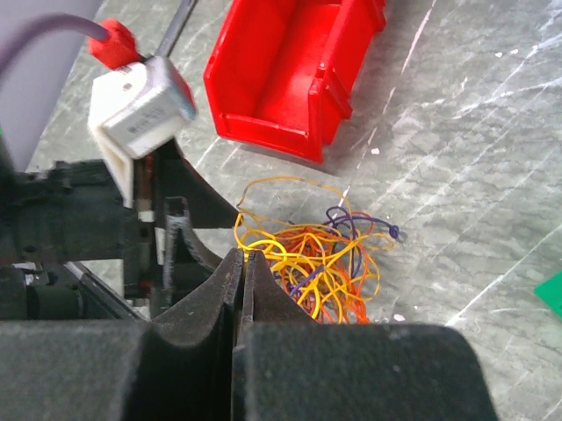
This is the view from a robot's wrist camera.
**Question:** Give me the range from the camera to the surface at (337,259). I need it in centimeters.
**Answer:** Around 33.4 centimeters

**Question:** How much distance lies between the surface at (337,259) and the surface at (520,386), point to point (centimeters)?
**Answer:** Around 15.3 centimeters

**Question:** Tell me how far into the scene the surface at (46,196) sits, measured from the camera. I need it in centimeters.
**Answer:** Around 20.9 centimeters

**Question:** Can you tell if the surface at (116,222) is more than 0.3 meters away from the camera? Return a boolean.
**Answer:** False

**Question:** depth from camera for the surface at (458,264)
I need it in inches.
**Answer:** Around 11.7 inches

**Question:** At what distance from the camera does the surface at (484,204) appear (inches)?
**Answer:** Around 11.7 inches

